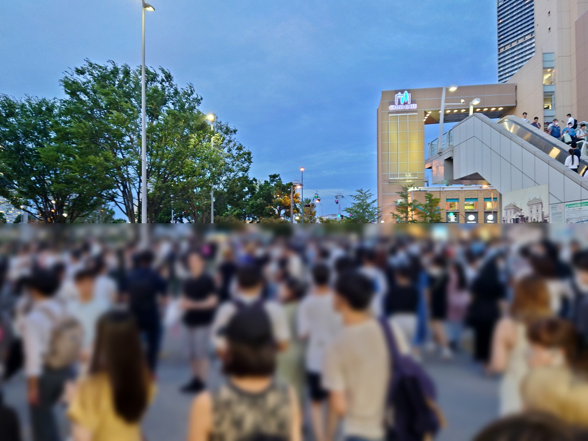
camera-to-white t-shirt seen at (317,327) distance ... 4.01 m.
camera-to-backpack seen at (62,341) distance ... 3.93 m.
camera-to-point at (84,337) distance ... 3.88 m.
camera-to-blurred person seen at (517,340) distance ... 3.80 m.
